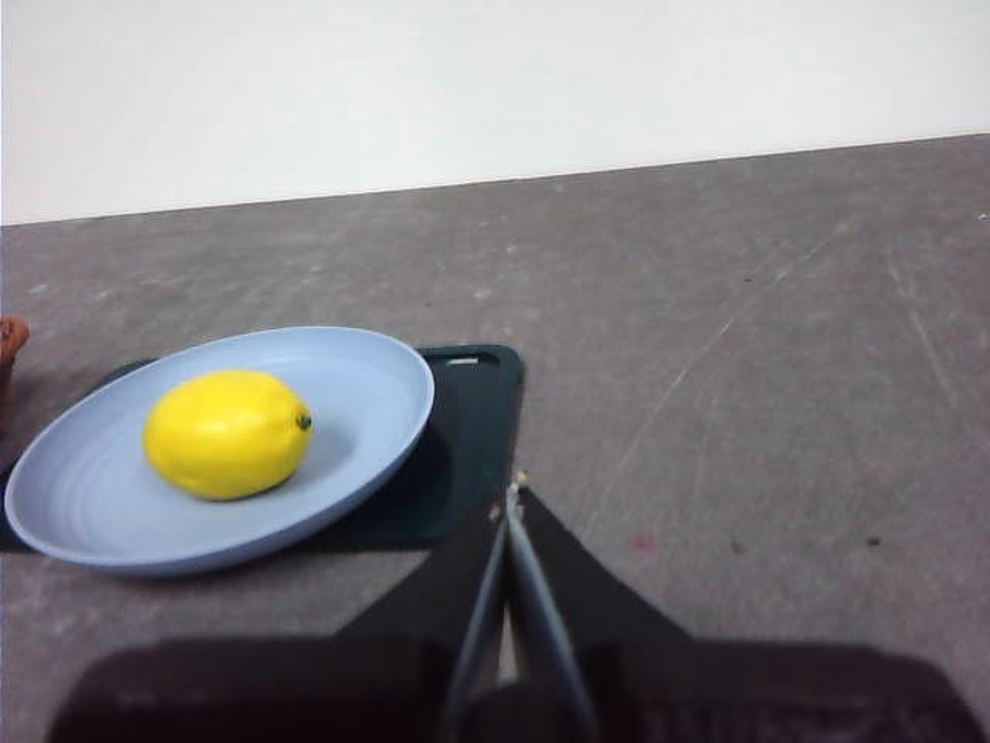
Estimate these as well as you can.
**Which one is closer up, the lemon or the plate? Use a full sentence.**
Looking at the lemon and the plate, what sits nearer the lens is the lemon.

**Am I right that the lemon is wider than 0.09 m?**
no

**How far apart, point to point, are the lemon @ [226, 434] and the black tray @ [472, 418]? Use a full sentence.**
The estimated distance from the black tray to the lemon is 0.123 m.

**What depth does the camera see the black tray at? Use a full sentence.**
The estimated depth of the black tray from the camera is 0.372 m.

